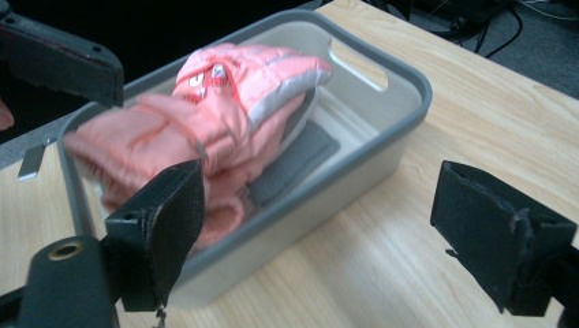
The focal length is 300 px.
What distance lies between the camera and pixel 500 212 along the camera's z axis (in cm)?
6.7

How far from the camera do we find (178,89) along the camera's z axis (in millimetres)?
233

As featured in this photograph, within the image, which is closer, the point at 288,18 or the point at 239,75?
the point at 239,75

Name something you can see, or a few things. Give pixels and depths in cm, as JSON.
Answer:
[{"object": "tub", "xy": [403, 74], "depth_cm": 24.0}]

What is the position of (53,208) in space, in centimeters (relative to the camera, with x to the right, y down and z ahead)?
(-24.8, 4.7, 31.1)

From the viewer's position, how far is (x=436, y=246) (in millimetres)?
240

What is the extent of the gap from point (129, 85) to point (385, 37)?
0.332 meters

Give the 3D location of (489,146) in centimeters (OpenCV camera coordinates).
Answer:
(19.6, -1.6, 28.8)

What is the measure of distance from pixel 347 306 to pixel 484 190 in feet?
0.594

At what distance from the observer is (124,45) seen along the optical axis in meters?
1.174

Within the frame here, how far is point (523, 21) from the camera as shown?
138.2 cm

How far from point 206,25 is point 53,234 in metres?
1.266

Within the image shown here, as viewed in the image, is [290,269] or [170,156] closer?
[170,156]

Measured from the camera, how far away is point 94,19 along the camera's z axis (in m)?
1.063

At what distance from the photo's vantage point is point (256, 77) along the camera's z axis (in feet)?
0.726

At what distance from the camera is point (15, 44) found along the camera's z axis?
0.109 m

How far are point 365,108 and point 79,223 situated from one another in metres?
0.262

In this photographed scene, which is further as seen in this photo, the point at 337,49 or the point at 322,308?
the point at 337,49
